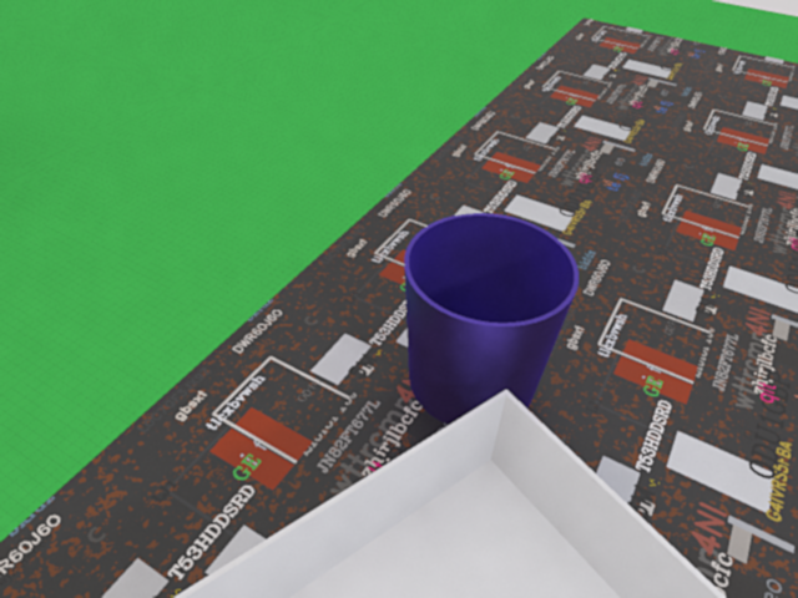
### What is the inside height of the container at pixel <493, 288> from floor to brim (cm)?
10.0

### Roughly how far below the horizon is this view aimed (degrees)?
44

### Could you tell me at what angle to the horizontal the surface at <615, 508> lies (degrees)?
89

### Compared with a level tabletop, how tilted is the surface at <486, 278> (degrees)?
86

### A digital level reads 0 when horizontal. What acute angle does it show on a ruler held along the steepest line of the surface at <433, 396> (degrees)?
86

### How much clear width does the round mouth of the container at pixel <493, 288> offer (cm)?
9.6

